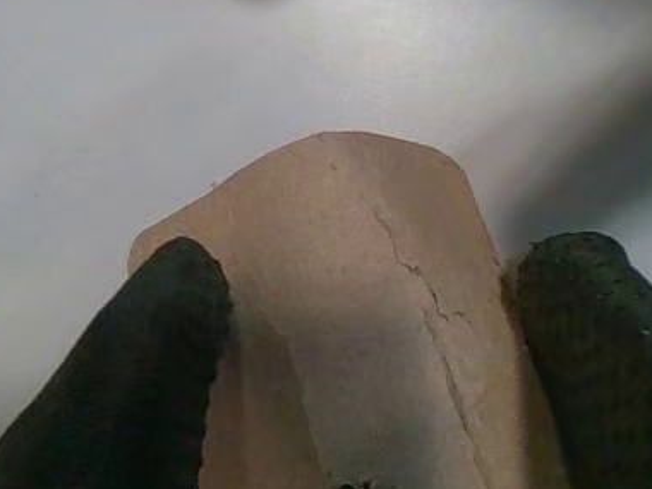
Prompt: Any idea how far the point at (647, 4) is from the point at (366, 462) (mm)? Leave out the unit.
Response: 97

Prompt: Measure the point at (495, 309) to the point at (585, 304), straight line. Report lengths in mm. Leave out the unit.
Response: 17

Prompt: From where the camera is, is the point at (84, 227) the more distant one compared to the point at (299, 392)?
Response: Yes.

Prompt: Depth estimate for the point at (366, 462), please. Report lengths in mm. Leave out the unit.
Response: 83

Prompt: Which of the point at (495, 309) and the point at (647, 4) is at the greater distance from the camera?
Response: point at (647, 4)

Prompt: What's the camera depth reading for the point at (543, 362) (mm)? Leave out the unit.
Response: 93

